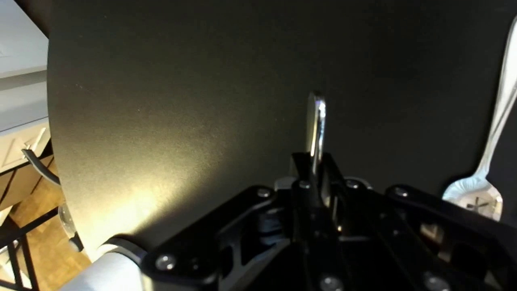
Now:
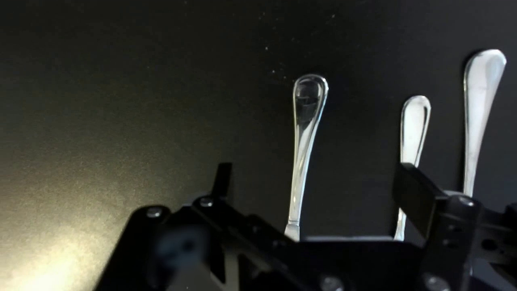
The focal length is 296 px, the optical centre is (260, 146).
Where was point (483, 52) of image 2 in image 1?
out of view
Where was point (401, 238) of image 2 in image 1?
[486, 170]
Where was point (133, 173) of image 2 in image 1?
[227, 85]
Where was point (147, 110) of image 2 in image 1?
[245, 24]
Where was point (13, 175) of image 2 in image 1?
[132, 83]
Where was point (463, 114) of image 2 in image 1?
out of view
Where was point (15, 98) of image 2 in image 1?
[138, 13]
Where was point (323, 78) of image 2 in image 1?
out of view
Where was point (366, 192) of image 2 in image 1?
[455, 116]
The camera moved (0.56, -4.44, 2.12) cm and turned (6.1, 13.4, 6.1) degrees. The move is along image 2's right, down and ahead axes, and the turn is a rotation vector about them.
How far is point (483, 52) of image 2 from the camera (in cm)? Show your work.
Same point in image 1: out of view, so can't triangulate
Depth by eye ~ 18.1 cm
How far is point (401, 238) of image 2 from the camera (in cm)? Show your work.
Same point in image 1: (486, 170)
Lens distortion: small
With the camera's turn undone = (486, 170) rotated by (-6.1, -13.4, -6.1) degrees = (396, 179)
Shift in y = 179 - 238 = -59 px
Pixels from centre = 179 - 146 = 33 px
Depth = (focal length * move down - pixels from centre * move ahead) / shift = (296 * (-4.44) - 33 * 2.12) / (-59) = (-1314.24 - 69.96) / (-59) = -1384.2 / (-59) = 23.5 cm
